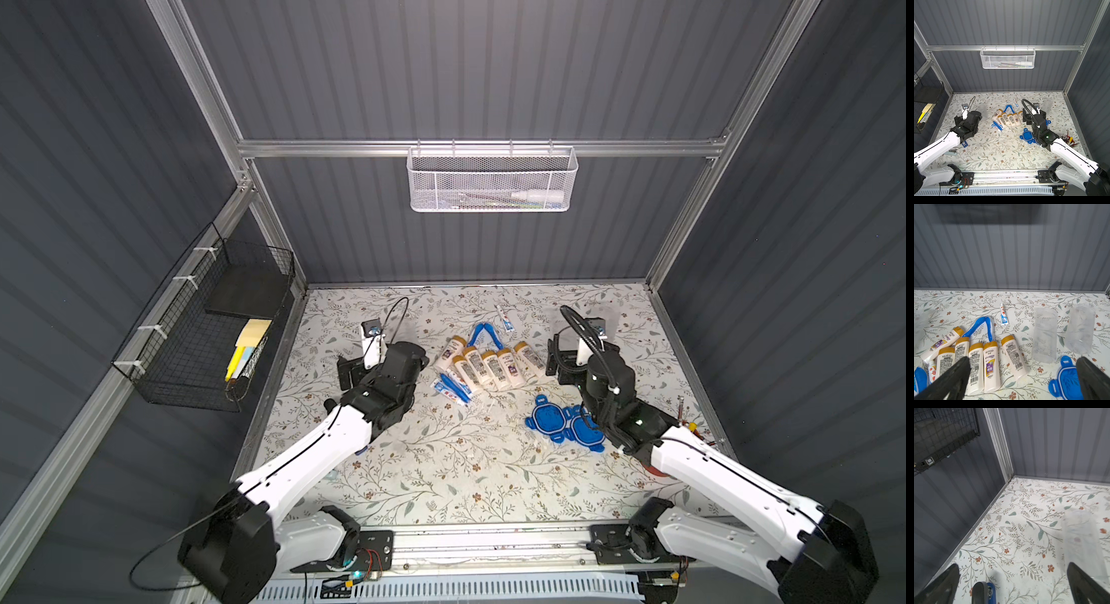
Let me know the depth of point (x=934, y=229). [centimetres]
Estimated at 48.4 centimetres.
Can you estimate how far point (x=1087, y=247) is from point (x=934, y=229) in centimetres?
Roughly 63.0 centimetres.
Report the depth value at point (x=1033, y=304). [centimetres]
Its depth is about 50.4 centimetres.
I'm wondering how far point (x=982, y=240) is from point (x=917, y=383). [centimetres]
47.6 centimetres
